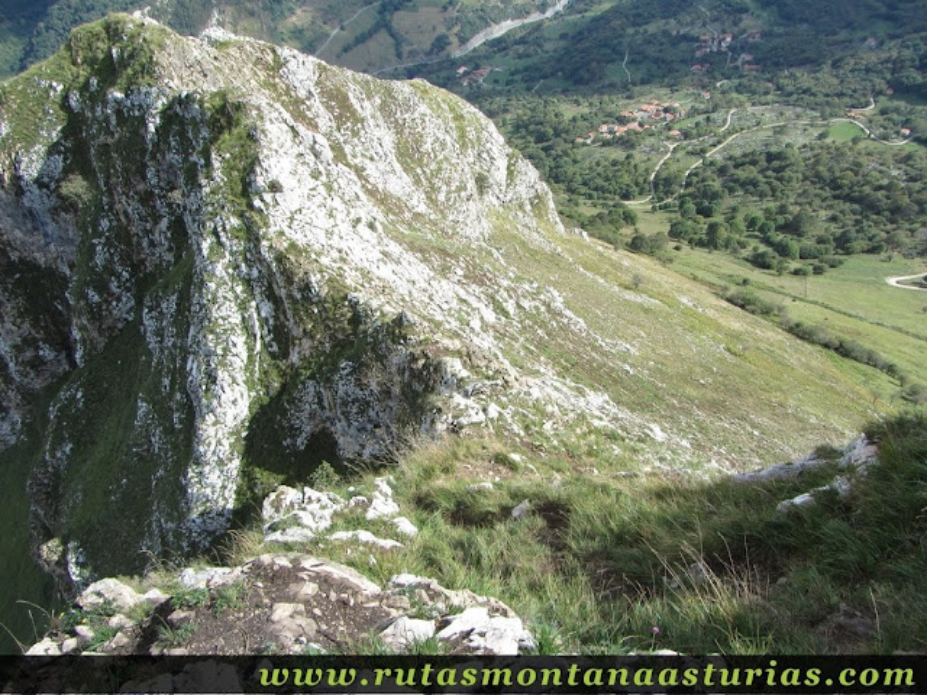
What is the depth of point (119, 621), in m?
6.33
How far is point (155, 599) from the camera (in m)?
6.84
